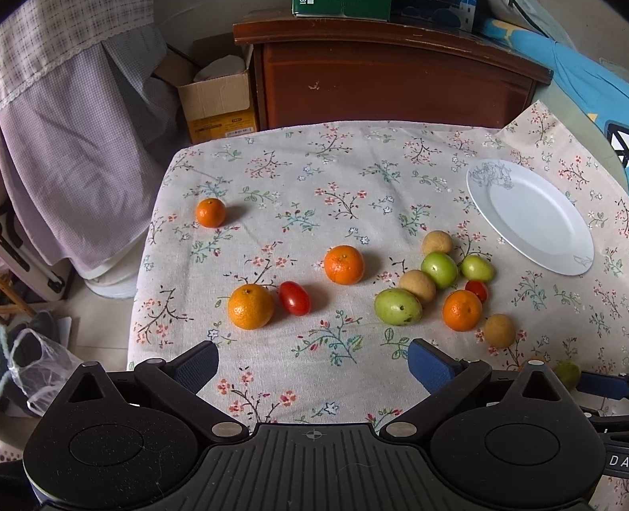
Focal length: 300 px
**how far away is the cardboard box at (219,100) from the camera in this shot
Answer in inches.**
17.7 in

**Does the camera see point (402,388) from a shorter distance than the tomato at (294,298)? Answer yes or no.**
Yes

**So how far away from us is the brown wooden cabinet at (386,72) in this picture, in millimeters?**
338 mm

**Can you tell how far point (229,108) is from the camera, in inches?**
18.4 in

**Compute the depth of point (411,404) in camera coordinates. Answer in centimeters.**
18.0 cm

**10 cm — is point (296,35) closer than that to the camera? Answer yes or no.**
No

